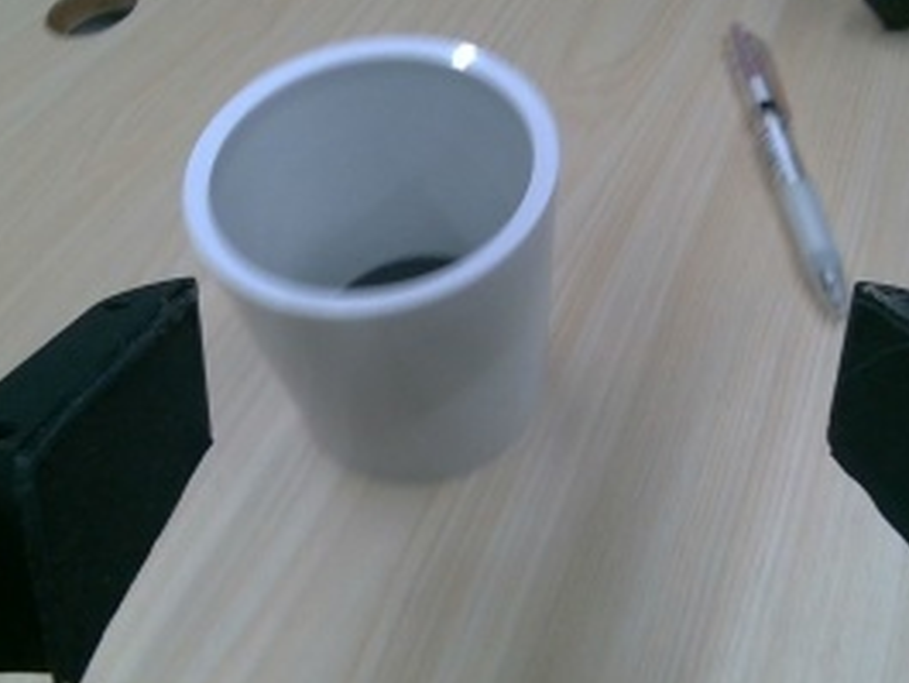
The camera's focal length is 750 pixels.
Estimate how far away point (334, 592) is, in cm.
20.5
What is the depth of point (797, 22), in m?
0.332
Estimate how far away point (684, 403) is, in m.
0.230
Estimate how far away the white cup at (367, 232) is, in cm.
20.8
